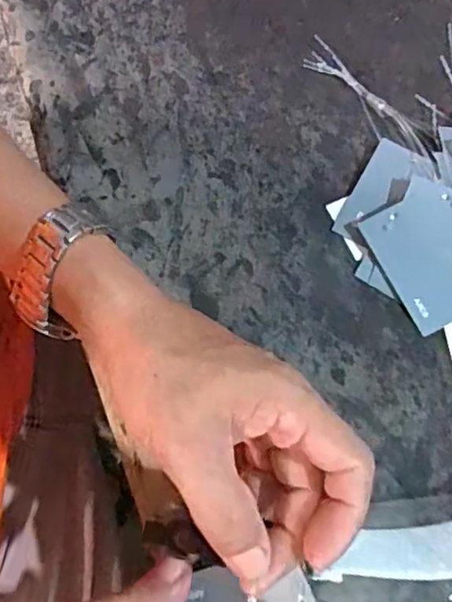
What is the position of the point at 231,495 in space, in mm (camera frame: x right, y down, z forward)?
(-1, 73, 264)

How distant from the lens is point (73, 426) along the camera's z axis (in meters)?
0.52

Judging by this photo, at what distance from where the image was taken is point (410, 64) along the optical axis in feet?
1.33

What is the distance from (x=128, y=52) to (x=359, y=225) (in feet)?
0.65

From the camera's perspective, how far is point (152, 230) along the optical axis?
0.37m

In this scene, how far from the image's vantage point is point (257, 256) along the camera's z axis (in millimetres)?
369

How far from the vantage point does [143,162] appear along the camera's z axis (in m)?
0.37

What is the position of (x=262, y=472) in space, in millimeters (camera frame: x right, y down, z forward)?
(14, 75, 311)

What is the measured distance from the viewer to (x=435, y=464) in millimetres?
354

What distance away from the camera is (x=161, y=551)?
31.2cm

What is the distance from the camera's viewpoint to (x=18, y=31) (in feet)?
1.29

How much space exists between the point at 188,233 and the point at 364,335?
11.7cm

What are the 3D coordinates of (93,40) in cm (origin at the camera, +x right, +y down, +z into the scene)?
(-9.6, -19.0, 39.2)

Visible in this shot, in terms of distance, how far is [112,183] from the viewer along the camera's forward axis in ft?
1.21
